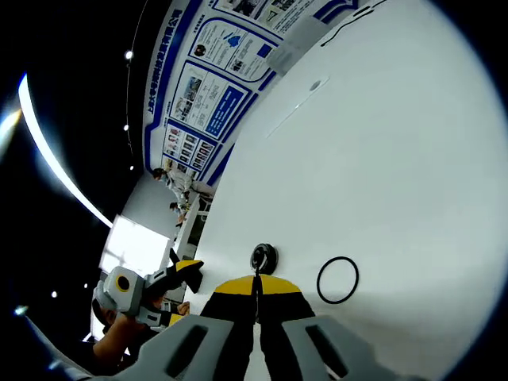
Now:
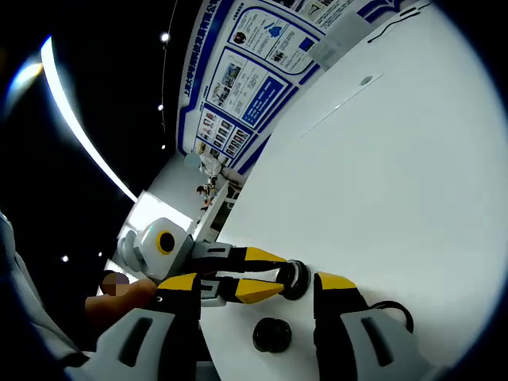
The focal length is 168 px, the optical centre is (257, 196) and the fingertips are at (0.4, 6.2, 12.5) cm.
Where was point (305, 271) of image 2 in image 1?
[273, 252]
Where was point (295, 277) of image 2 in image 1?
[263, 259]
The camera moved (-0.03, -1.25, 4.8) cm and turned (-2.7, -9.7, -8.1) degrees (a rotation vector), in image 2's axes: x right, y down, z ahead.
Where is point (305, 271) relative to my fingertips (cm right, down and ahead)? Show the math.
Same point in image 1: (273, 252)
Lens distortion: too large to triangulate
Depth ≈ 15.2 cm
Right of the camera ≈ 4.8 cm
Down from the camera ≈ 7.5 cm
From the fingertips = (right, down, depth) - fingertips = (4.8, 7.5, 15.2) - (0.4, 6.2, 12.5) = (4.4, 1.3, 2.7) cm
Is that point where the fingertips would close? no
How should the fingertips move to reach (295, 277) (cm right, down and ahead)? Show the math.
Same point in image 1: (263, 259)
Lens distortion: too large to triangulate
Depth ≈ 14.8 cm
Right of the camera ≈ 3.8 cm
Down from the camera ≈ 7.9 cm
From the fingertips = (right, down, depth) - fingertips = (3.8, 7.9, 14.8) - (0.4, 6.2, 12.5) = (3.4, 1.7, 2.3) cm
Is that point where the fingertips would close? no
